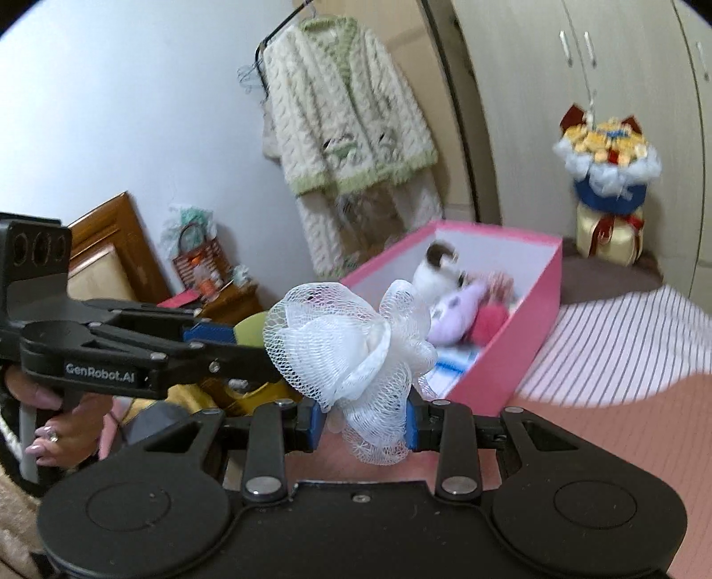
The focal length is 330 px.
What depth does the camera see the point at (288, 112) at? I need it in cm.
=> 85.4
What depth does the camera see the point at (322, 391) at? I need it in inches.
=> 4.5
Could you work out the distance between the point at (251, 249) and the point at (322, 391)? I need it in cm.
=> 155.0
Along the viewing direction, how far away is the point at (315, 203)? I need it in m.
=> 1.043
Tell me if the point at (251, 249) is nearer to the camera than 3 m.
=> Yes.
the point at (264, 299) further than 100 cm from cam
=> Yes.
